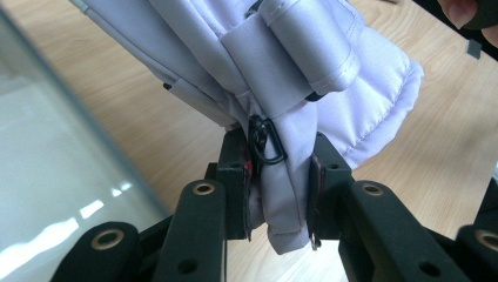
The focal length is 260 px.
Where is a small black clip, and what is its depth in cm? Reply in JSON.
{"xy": [262, 128], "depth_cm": 8.3}
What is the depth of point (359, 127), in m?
0.11
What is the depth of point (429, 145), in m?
0.29
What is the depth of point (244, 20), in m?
0.07
